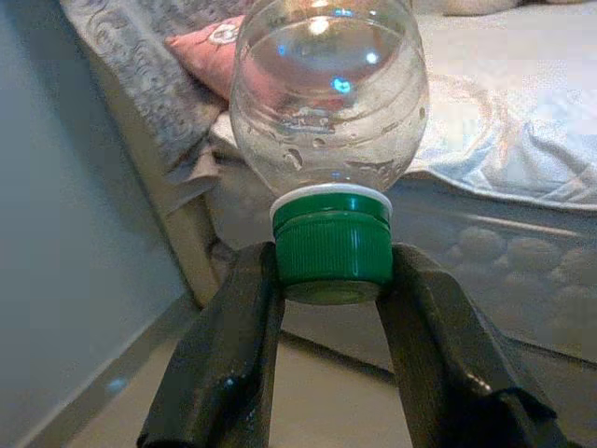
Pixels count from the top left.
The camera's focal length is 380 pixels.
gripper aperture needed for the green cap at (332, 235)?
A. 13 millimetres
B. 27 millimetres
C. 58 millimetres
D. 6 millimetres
B

